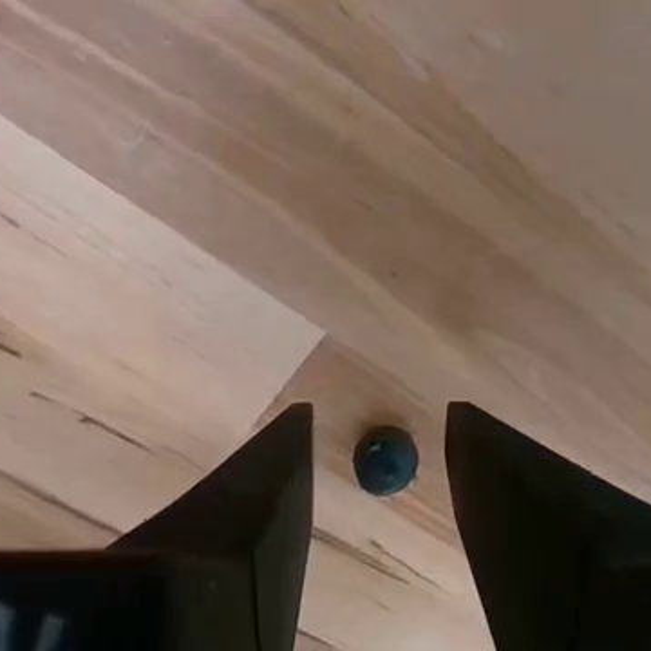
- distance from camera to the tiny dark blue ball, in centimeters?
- 13 centimetres.
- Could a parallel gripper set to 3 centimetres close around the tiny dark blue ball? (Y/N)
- Y.
